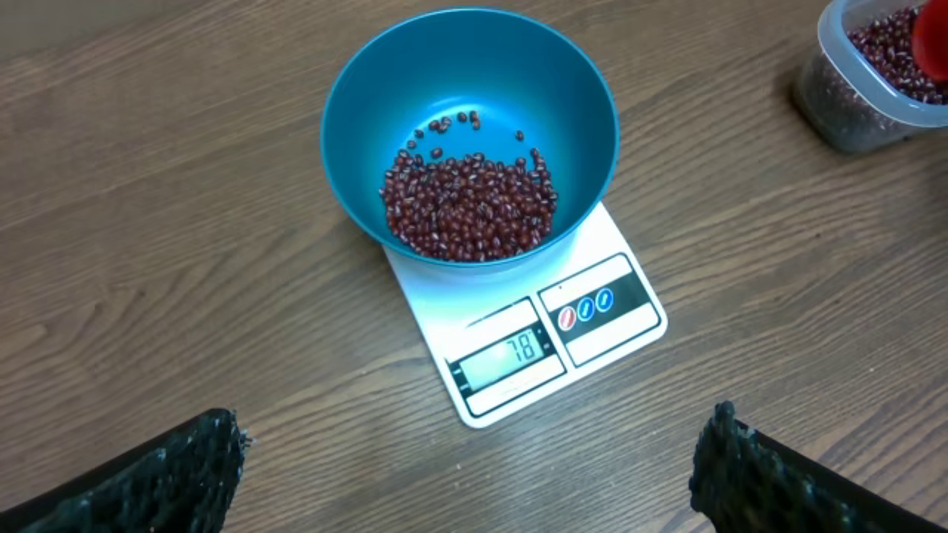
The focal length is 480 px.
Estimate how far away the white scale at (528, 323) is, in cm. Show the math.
Physical size: about 15.2 cm
Edge pixels: (427, 342), (630, 249)
Size in pixels = sqrt((630 - 427)^2 + (342 - 249)^2) = 223 px
Distance from the camera = focal length * physical size / size in pixels = 480 * 15.2 / 223 = 32.7 cm
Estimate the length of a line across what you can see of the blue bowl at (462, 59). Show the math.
Physical size: about 16.7 cm
Edge pixels: (322, 138), (618, 138)
Size in pixels = 618 - 322 = 296 px
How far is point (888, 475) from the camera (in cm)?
30.6
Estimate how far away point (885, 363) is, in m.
0.33
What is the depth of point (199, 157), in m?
0.39
